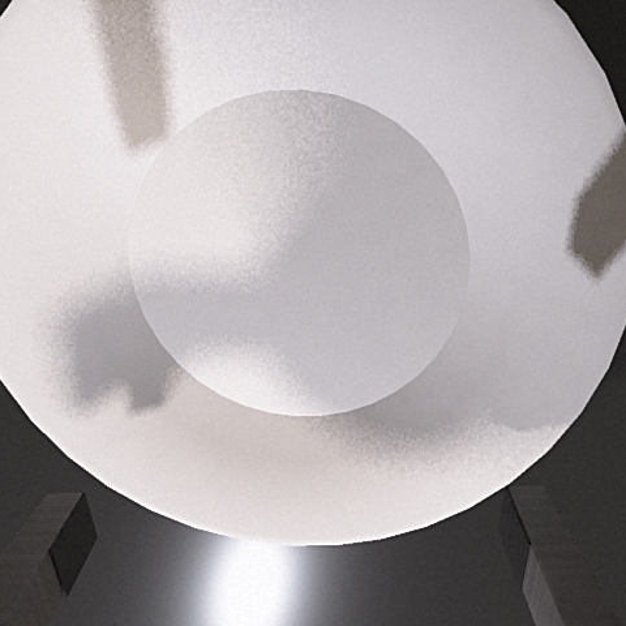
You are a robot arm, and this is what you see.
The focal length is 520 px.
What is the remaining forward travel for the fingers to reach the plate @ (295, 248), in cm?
Roughly 5 centimeters.
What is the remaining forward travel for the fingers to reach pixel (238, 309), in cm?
Roughly 5 centimeters.
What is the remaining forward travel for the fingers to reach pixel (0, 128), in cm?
Roughly 4 centimeters.
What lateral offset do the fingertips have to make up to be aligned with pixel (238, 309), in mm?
19 millimeters to the left.
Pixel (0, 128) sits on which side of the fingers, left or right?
Left.
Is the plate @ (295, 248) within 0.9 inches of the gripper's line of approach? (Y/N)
N.
